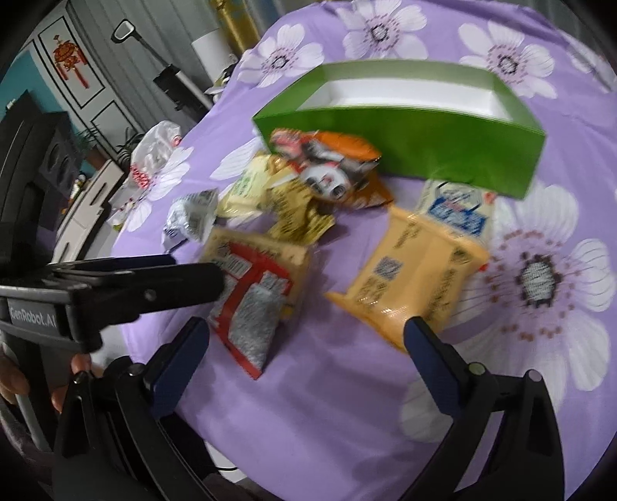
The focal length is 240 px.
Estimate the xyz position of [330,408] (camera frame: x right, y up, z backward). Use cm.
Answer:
(1.2, -9.6, -12.2)

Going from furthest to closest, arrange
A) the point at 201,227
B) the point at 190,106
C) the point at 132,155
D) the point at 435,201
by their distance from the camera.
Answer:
the point at 190,106, the point at 132,155, the point at 201,227, the point at 435,201

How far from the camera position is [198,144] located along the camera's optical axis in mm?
386

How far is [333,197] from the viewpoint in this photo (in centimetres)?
16.1

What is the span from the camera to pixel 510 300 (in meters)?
0.118

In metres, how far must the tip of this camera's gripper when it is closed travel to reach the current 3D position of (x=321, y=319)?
0.030

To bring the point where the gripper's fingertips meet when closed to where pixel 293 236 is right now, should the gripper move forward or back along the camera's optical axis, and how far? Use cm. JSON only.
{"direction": "forward", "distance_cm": 5.3}

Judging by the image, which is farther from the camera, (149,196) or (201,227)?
(149,196)

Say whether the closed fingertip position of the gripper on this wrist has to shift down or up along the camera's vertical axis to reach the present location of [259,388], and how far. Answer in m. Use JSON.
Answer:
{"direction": "down", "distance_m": 0.057}

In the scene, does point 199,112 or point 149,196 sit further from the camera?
point 199,112

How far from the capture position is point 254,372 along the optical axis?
14.5 cm

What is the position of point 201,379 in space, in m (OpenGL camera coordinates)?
(-0.086, -0.101, -0.154)

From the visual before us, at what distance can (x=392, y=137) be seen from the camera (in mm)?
166

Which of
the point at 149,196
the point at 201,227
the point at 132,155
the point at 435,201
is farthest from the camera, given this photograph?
the point at 132,155

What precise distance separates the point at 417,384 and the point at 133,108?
253.1 cm

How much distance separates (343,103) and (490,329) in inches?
13.93

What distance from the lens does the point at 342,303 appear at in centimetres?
13.7

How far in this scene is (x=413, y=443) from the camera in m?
0.094

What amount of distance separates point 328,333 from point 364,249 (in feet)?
0.224

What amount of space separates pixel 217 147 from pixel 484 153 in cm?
37.7

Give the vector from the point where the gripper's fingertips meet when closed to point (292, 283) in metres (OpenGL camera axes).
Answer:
(-0.011, 0.018, -0.011)

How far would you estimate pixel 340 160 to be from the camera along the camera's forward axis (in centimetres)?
14.3

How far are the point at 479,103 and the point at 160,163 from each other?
882 millimetres

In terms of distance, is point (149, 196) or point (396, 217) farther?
point (149, 196)

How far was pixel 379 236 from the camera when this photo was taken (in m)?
0.180

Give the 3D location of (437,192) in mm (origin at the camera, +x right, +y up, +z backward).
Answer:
(106, 49, -173)

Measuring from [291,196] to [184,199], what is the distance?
0.419 ft
